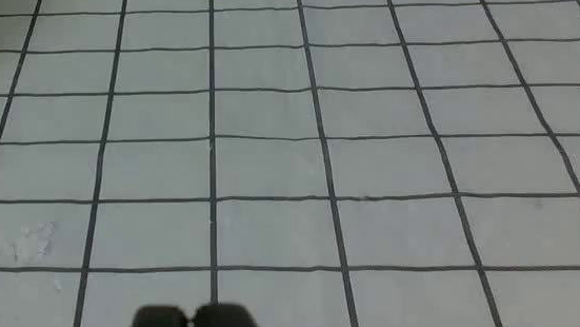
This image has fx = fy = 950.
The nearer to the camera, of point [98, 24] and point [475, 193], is point [475, 193].
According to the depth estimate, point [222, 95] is 425 mm from the camera.
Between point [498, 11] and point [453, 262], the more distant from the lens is point [498, 11].
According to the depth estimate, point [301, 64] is 447 mm from the camera.
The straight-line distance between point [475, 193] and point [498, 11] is 145 mm.
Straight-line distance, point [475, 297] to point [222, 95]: 151 mm.
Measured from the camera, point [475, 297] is 329 mm away.
